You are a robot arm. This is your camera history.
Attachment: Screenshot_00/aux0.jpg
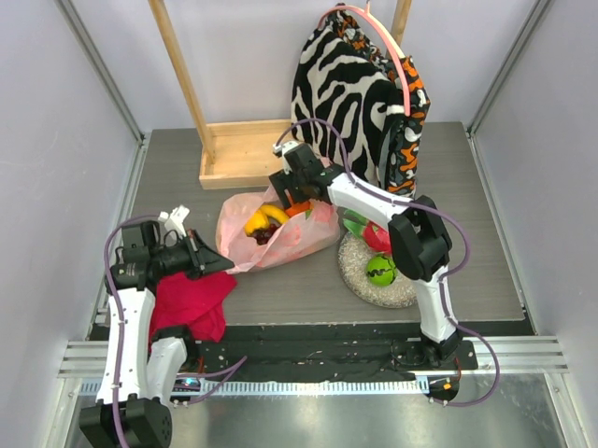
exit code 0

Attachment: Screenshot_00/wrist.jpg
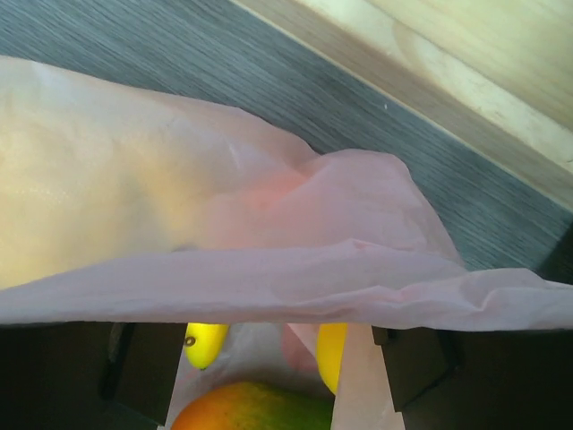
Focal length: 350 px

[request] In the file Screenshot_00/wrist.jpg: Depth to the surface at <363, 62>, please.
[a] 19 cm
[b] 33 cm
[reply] [a] 19 cm
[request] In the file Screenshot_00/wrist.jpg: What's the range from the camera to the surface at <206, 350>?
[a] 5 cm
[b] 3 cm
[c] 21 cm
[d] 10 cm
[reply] [c] 21 cm
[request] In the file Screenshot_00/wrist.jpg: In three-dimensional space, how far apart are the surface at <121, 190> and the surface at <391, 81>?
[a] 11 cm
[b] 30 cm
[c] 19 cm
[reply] [c] 19 cm
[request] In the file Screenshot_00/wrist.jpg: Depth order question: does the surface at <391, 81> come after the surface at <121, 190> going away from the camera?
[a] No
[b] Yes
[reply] [a] No
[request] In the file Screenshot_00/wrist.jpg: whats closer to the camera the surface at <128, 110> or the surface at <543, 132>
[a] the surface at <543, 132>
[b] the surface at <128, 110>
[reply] [a] the surface at <543, 132>
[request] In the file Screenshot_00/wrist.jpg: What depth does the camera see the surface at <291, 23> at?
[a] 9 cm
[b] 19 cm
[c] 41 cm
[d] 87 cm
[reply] [b] 19 cm
